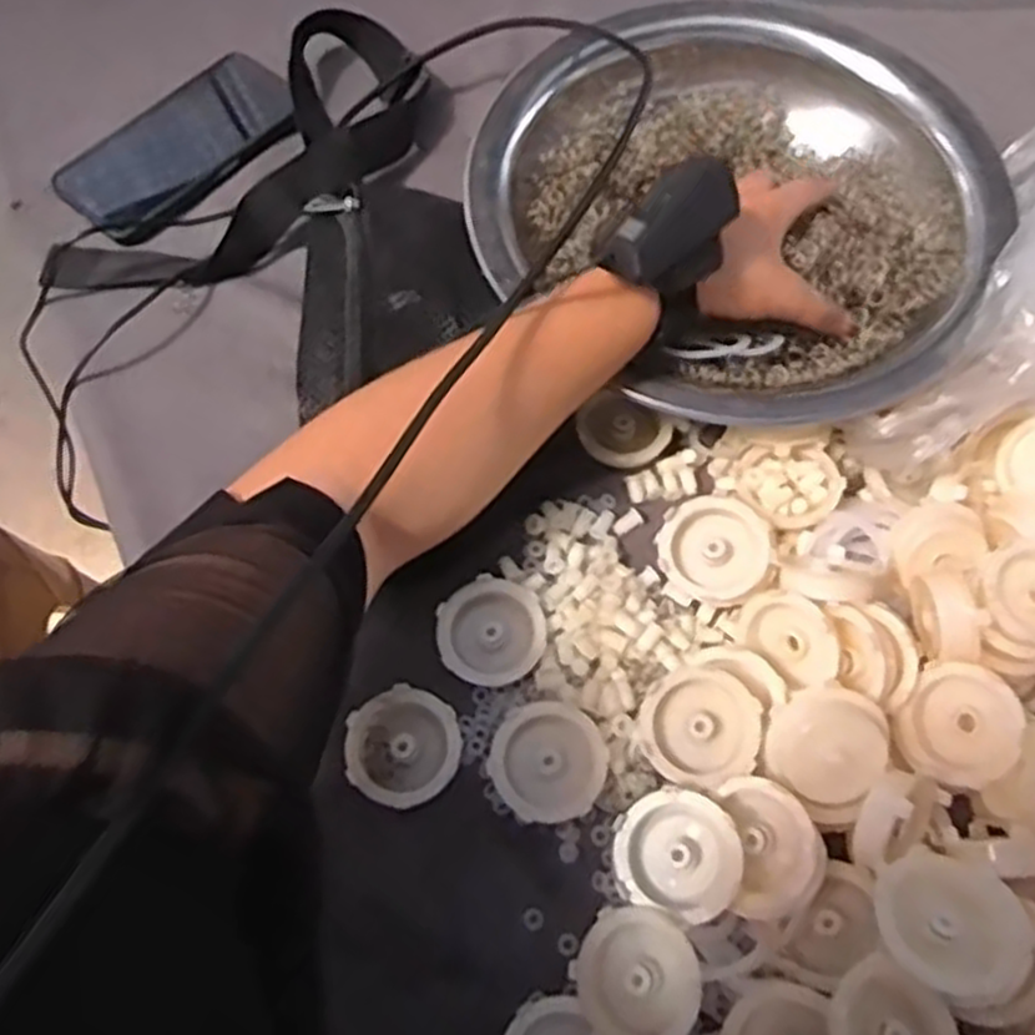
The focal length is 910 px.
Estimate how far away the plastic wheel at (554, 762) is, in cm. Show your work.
Endpoints: (486, 761), (609, 761)
Physical size ≈ 5.8 cm
Size in the image = 609 − 486 = 123 px
Distance = focal length × physical size ÷ size in the image = 910 × 5.8 ÷ 123 = 42.9 cm
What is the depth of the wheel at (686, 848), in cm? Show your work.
Endpoints: (688, 789), (688, 923)
Physical size ≈ 5.9 cm
Size in the image = 923 − 789 = 134 px
Distance = focal length × physical size ÷ size in the image = 910 × 5.9 ÷ 134 = 40.1 cm
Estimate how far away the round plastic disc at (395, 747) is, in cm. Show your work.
Endpoints: (402, 684), (402, 809)
Physical size ≈ 6.1 cm
Size in the image = 809 − 684 = 125 px
Distance = focal length × physical size ÷ size in the image = 910 × 6.1 ÷ 125 = 44.4 cm
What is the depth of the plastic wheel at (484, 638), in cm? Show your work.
Endpoints: (491, 574), (491, 687)
Physical size ≈ 5.7 cm
Size in the image = 687 − 574 = 113 px
Distance = focal length × physical size ÷ size in the image = 910 × 5.7 ÷ 113 = 45.9 cm
